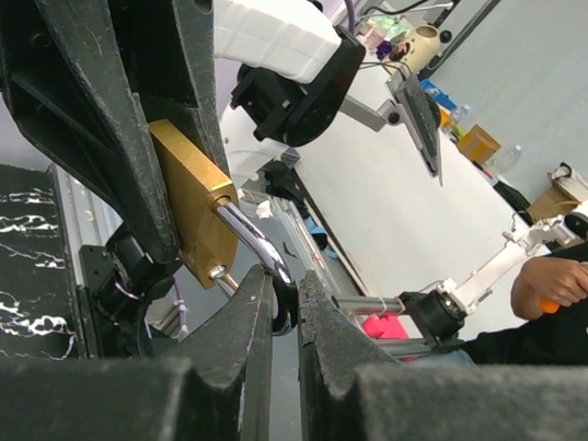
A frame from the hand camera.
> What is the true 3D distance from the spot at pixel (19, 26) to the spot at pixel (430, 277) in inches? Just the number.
95.3
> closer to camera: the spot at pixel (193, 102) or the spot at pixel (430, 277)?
spot at pixel (193, 102)
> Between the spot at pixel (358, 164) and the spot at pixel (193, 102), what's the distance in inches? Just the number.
105.9
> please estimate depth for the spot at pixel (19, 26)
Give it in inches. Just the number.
5.6
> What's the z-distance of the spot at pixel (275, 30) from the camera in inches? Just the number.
13.8
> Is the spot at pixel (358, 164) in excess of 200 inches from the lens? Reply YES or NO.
NO.
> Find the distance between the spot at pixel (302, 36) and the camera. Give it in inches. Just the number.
14.6
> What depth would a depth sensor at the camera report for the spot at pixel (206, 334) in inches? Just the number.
3.4
